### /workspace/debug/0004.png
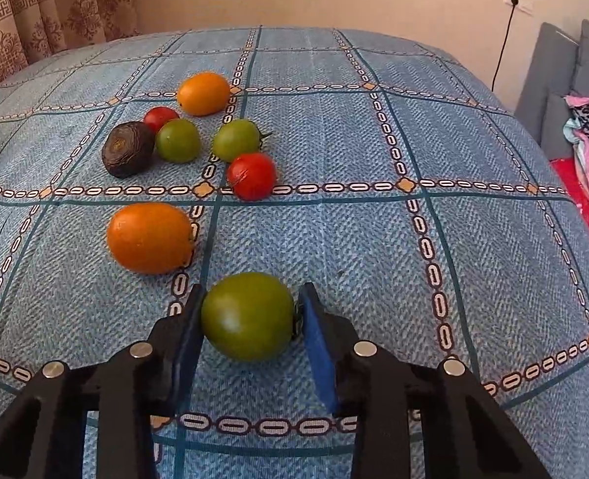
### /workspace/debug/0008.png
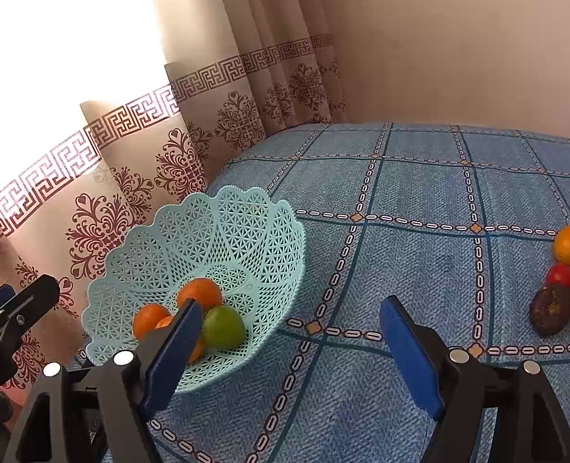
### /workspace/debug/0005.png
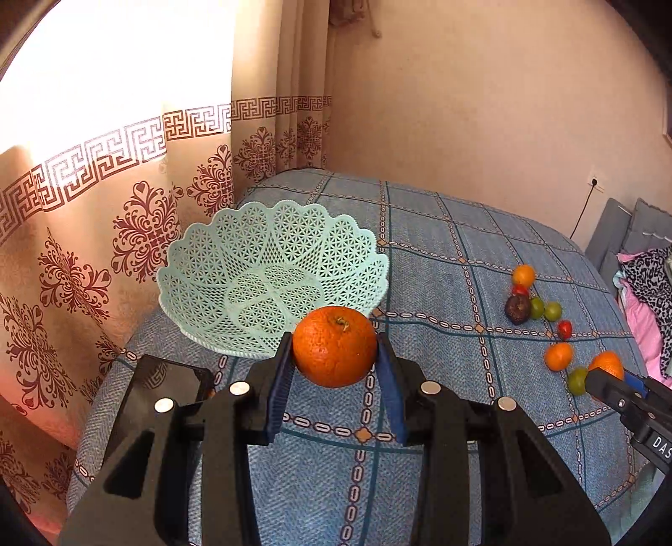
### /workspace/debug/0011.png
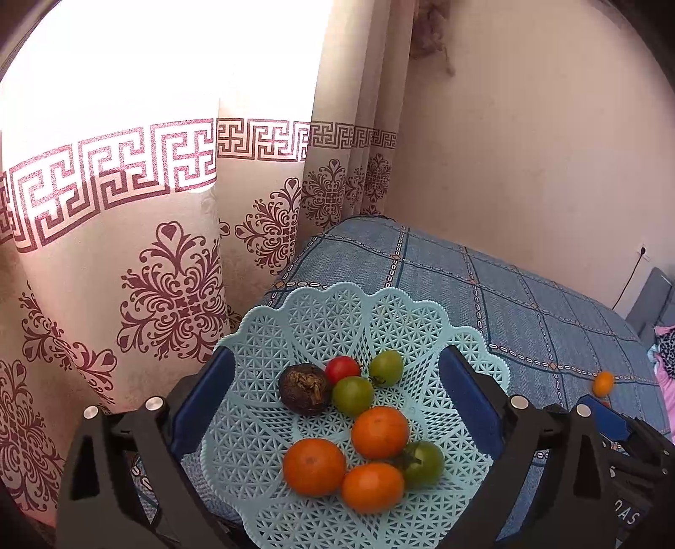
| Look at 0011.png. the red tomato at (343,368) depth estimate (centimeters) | 18.9 |
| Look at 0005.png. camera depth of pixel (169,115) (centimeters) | 28.1 |
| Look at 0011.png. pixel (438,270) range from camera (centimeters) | 36.4 |
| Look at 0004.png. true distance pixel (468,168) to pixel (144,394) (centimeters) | 23.3 |
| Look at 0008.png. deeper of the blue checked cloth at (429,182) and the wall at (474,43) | wall |
